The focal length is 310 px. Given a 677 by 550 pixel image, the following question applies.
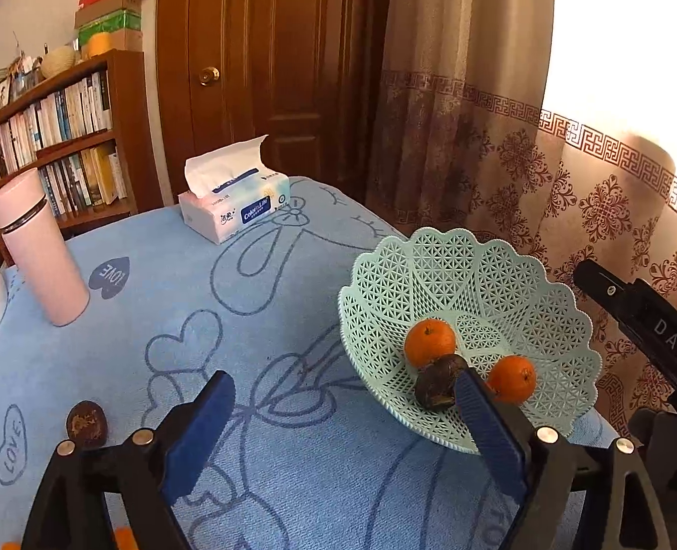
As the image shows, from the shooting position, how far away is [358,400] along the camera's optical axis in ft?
0.673

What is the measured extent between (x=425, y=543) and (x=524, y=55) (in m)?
0.887

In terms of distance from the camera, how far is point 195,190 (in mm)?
331

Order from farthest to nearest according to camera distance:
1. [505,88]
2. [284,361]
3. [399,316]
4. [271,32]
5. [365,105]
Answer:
1. [365,105]
2. [271,32]
3. [505,88]
4. [399,316]
5. [284,361]

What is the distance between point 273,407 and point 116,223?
1.276 feet

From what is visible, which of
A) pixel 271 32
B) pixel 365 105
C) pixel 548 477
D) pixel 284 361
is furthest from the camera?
pixel 365 105

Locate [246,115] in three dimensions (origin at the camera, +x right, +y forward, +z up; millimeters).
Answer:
(-331, 959, 573)

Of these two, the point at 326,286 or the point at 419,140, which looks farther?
the point at 419,140

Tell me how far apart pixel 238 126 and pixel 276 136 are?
5.78 inches

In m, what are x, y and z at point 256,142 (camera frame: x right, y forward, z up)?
(-0.110, 0.373, 0.177)

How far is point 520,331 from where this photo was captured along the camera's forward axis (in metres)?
0.246

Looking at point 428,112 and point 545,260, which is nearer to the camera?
point 545,260

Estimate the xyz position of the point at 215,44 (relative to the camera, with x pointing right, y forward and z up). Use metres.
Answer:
(-0.421, 0.766, 0.794)

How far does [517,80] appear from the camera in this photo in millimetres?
546

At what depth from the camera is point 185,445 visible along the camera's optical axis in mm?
68

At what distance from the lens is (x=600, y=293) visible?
12.2 centimetres

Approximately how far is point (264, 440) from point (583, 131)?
0.613m

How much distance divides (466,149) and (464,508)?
32.48 inches

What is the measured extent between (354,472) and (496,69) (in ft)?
2.734

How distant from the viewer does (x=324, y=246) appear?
346 millimetres

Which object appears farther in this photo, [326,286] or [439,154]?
[439,154]

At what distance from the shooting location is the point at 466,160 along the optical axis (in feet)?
2.473

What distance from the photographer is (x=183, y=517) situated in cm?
12.6
